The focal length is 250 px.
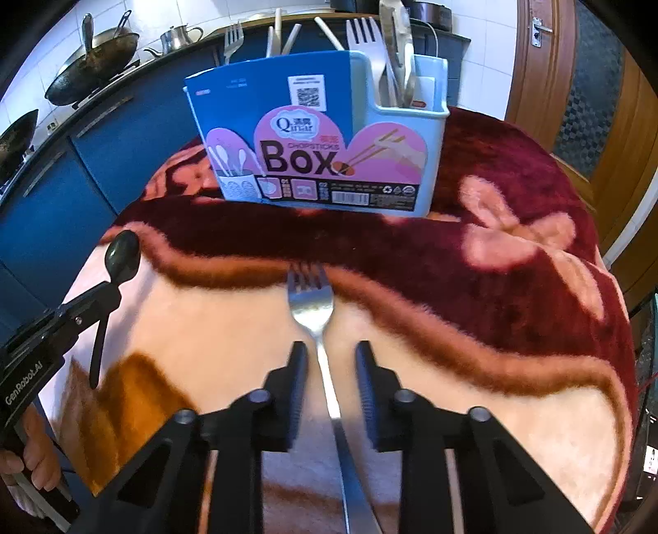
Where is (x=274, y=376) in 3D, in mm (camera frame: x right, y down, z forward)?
(-21, 36, 92)

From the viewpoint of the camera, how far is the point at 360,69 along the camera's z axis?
95 millimetres

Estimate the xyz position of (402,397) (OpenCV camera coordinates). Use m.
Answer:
(0.024, 0.038, 0.076)

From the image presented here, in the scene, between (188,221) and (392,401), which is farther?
(188,221)

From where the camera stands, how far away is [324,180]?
6.43 inches

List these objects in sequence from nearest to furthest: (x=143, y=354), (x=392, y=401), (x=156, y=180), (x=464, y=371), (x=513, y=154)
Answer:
(x=392, y=401) < (x=464, y=371) < (x=143, y=354) < (x=513, y=154) < (x=156, y=180)

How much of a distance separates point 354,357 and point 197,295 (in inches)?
4.25

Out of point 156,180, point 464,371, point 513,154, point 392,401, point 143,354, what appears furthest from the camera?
point 156,180

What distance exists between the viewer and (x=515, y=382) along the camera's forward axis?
0.329ft

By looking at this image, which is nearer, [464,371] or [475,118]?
[464,371]

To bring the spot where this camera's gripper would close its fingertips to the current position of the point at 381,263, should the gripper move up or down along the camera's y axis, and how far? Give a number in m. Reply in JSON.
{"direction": "up", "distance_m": 0.050}

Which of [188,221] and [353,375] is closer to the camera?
[353,375]

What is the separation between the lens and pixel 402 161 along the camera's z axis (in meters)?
0.141

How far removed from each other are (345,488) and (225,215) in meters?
0.204

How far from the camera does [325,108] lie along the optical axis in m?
0.118

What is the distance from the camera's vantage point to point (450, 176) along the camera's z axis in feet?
0.670

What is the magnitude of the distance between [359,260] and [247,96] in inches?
5.03

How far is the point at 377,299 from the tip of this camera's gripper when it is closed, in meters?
0.039

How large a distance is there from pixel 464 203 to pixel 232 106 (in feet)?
0.668

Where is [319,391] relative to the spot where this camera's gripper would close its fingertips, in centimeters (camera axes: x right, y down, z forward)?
(-0.6, 1.4, -1.6)

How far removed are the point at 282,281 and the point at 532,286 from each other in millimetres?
165

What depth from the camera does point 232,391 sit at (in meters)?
0.116

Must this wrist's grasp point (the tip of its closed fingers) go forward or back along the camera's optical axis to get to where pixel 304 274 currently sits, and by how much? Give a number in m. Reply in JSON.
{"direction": "forward", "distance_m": 0.020}

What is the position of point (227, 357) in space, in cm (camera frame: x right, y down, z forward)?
(-5.6, 4.0, 12.7)

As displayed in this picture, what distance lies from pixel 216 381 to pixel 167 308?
69mm

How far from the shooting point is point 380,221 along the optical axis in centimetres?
17.0

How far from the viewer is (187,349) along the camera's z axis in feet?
0.431
